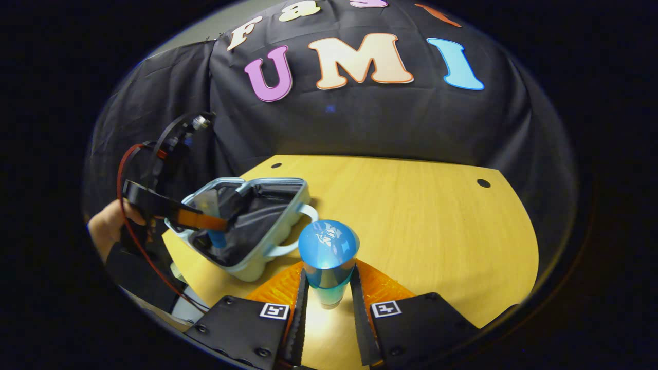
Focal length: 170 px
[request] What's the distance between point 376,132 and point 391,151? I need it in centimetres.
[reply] 11.2 cm
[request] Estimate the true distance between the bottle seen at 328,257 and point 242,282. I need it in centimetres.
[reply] Roughly 33.7 cm.
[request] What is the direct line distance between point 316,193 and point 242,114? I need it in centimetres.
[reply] Roughly 70.1 cm in a straight line.
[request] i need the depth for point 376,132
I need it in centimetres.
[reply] Close to 61.5 cm.
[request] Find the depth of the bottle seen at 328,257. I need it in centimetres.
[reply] Looks like 8.3 cm.
